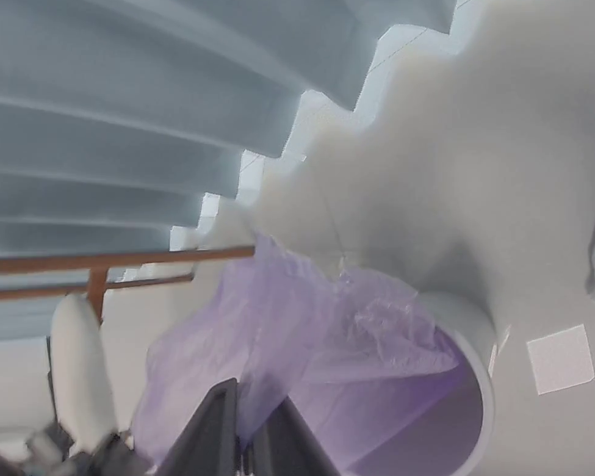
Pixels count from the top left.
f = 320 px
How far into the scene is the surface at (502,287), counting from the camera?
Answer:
~439mm
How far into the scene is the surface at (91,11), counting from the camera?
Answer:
~276mm
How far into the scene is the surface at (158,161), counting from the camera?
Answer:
~567mm
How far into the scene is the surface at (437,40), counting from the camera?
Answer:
~473mm
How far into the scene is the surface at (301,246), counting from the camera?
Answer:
~693mm
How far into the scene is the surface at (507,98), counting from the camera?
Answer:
~413mm
